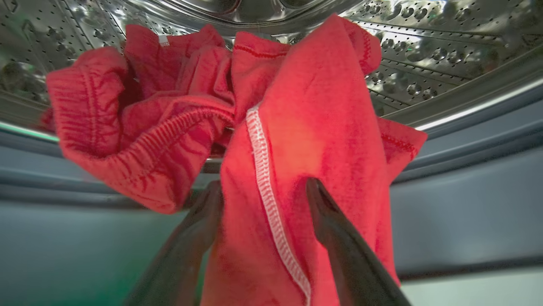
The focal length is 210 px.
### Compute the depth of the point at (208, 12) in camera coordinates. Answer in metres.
0.290 m

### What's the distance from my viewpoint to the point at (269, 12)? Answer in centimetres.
29.3 cm

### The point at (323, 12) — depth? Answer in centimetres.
29.6 cm

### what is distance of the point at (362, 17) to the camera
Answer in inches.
11.0 in

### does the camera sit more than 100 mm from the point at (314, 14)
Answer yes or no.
yes

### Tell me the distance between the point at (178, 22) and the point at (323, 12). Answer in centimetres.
20.8 cm

